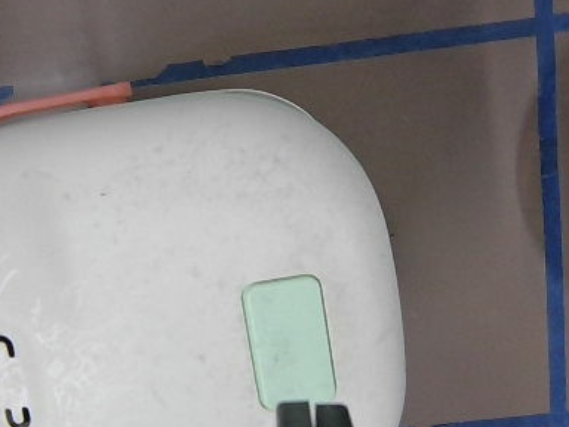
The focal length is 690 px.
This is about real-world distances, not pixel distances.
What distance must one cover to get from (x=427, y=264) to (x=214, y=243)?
0.224 m

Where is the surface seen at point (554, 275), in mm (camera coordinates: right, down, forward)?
(160, 36, 416)

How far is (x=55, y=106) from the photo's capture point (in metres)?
0.250

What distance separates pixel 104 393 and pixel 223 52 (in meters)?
0.220

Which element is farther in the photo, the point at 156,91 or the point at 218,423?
the point at 156,91

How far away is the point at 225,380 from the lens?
228mm

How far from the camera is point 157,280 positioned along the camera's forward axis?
0.221 m

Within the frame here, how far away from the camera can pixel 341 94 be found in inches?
15.45

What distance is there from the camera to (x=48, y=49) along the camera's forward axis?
1.268ft

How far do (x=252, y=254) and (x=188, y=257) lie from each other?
0.020m

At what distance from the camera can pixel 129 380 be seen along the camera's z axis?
0.228m

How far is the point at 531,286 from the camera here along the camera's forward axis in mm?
417

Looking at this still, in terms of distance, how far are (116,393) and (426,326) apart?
240mm

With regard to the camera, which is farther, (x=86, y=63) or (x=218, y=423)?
(x=86, y=63)

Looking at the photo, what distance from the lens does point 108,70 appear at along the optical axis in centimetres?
38.9

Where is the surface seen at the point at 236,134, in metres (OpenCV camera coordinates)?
(-0.015, -0.025, 0.218)

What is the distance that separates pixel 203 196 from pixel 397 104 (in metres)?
0.206

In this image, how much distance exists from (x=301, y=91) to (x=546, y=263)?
0.177m

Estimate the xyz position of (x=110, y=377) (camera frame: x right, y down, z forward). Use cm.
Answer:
(-5.8, 5.4, 22.8)

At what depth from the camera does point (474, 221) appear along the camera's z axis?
0.409m
